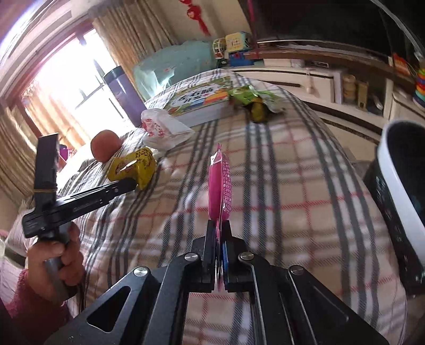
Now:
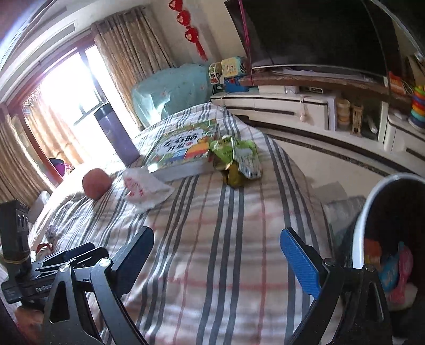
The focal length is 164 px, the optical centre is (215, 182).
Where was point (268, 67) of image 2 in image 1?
[273, 41]
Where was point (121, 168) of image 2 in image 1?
[132, 129]
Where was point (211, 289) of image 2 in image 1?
[249, 209]
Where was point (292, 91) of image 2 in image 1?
[297, 64]
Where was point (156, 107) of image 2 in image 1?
[160, 82]
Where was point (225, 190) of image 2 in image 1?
[249, 125]
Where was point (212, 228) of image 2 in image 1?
[241, 155]
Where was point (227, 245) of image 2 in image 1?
[260, 167]
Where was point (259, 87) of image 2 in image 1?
[265, 60]
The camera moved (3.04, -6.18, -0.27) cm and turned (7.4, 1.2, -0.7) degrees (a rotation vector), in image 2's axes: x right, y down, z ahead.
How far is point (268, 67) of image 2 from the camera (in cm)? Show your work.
In image 1: (273, 41)
Lens distortion: too large to triangulate
Estimated depth ≈ 103.4 cm
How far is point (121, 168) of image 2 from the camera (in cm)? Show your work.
In image 1: (132, 129)
Lens distortion: too large to triangulate
Estimated depth ≈ 43.7 cm
